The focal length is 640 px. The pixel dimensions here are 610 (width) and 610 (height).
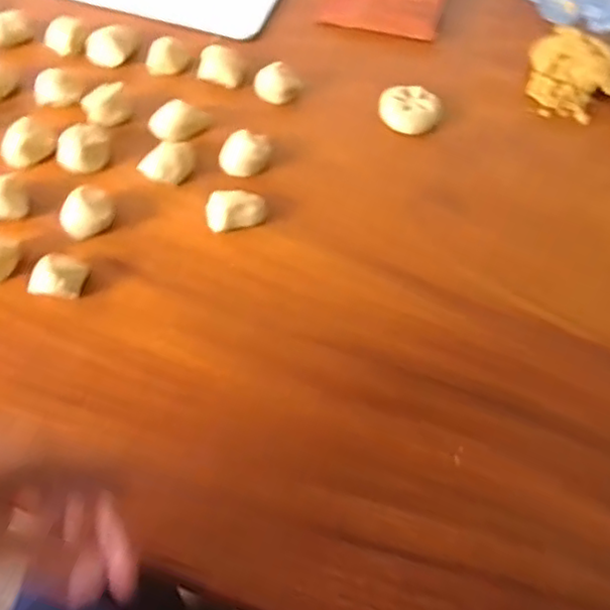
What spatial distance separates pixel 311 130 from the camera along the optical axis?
24.24 inches

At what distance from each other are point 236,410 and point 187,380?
0.145 feet

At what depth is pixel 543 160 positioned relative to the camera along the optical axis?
0.60 meters

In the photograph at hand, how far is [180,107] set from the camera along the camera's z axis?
0.59 meters

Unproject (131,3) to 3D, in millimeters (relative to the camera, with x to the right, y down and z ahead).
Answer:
(-251, -438, 926)

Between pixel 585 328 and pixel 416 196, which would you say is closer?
pixel 585 328

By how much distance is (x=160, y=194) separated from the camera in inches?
22.15

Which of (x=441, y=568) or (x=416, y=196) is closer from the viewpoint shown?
(x=441, y=568)

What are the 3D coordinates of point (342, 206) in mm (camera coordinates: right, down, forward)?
(34, -89, 576)

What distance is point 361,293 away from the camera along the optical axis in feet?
1.72

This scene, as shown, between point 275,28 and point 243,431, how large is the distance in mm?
444

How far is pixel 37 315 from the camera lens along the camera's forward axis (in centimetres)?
49.7

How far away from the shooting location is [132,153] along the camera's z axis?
1.939ft

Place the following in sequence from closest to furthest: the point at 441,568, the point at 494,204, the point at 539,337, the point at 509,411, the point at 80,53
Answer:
the point at 441,568, the point at 509,411, the point at 539,337, the point at 494,204, the point at 80,53

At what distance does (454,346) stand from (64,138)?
1.242 feet

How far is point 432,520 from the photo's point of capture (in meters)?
0.43

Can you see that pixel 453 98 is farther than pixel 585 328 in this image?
Yes

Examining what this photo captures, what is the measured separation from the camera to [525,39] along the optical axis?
2.201 ft

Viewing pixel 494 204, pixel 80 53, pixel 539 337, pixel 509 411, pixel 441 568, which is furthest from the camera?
pixel 80 53

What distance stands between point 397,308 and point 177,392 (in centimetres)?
18.5

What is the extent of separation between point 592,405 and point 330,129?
34.1 cm

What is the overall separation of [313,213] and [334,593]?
0.31 m

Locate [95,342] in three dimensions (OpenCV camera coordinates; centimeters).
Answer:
(-15.9, 2.8, 49.2)
